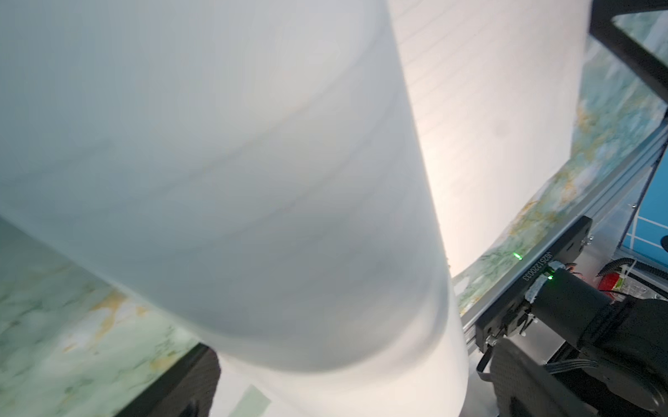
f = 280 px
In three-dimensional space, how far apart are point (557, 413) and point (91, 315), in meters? 0.132
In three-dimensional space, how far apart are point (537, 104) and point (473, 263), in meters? 0.118
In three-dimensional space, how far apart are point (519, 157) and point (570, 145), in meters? 0.080
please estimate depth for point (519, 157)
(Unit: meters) 0.176
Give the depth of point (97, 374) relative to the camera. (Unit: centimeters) 10.3
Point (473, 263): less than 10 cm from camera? nope
